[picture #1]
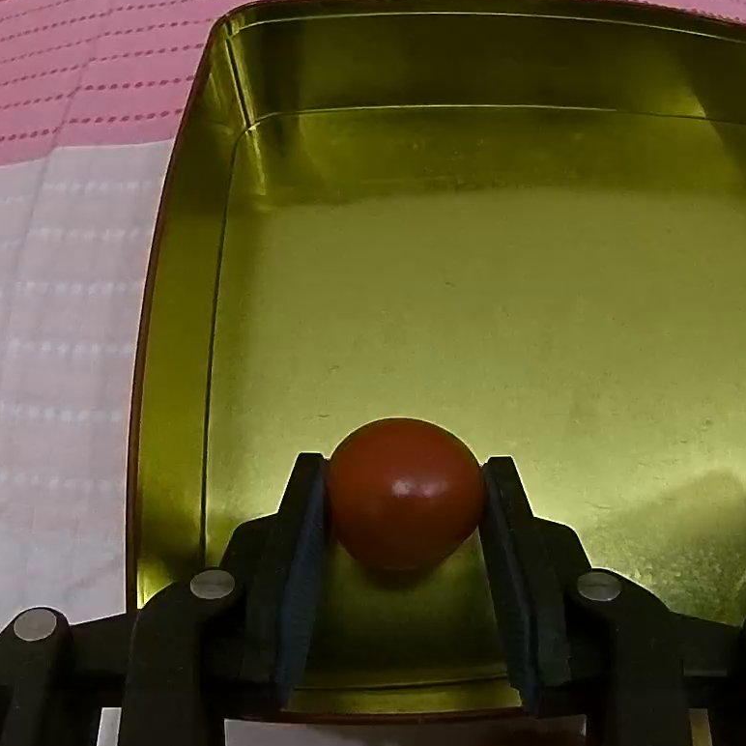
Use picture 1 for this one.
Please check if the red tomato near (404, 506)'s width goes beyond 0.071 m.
no
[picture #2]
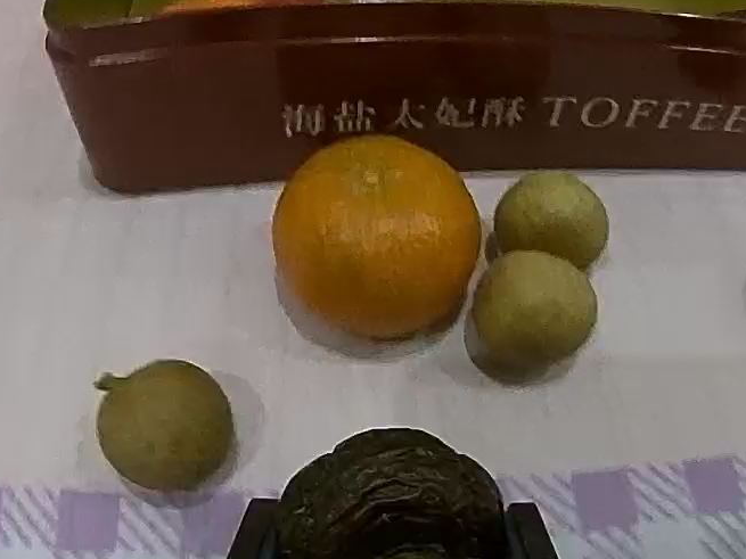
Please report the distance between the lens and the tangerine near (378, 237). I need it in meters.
0.129
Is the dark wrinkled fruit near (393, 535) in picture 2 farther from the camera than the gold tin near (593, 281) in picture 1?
no
